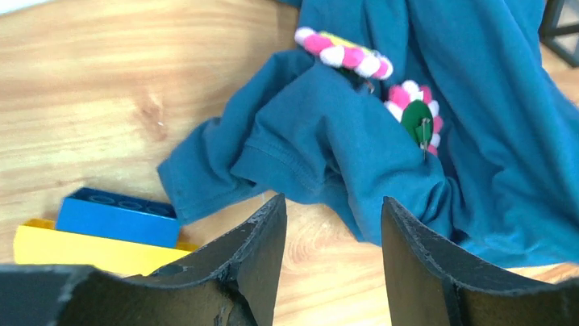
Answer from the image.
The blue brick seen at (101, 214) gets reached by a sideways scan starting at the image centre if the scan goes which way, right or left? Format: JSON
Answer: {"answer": "left"}
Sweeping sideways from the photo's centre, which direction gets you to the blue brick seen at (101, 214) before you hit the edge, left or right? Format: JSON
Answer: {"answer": "left"}
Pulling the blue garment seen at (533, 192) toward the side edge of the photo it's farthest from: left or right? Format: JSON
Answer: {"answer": "left"}
